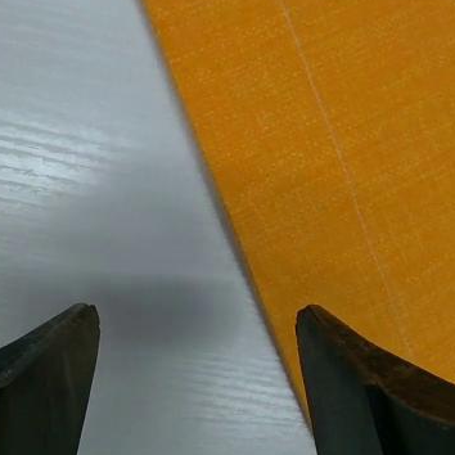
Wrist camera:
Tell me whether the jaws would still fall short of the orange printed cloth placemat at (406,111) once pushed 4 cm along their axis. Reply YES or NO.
YES.
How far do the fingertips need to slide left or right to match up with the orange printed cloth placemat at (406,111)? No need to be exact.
Right: 8 cm.
